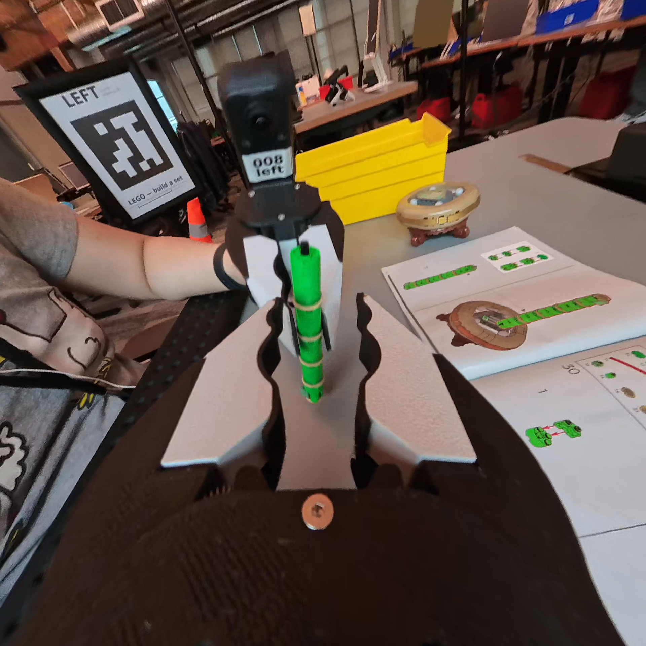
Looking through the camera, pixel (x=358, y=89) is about 213 centimeters away.
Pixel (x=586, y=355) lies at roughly 20 centimeters from the camera.
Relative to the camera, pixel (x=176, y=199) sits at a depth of 79 centimeters.
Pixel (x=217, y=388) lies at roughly 8 centimeters from the camera.
